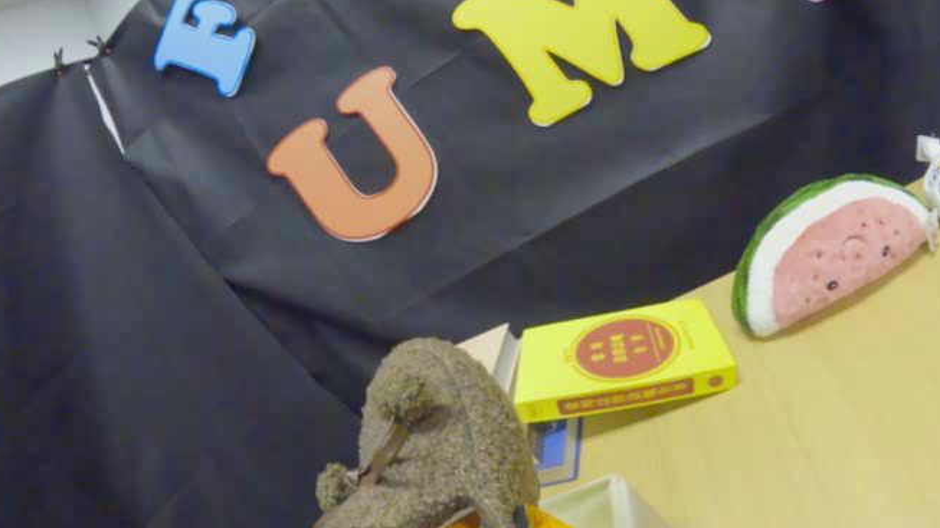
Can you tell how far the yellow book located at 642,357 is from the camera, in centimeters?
It's roughly 56.1 cm from the lens.
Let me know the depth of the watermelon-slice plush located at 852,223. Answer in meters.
It's about 0.468 m away.
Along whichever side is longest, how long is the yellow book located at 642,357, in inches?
About 10.6 in.
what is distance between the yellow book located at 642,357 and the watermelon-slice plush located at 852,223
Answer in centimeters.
The distance is about 34.2 cm.
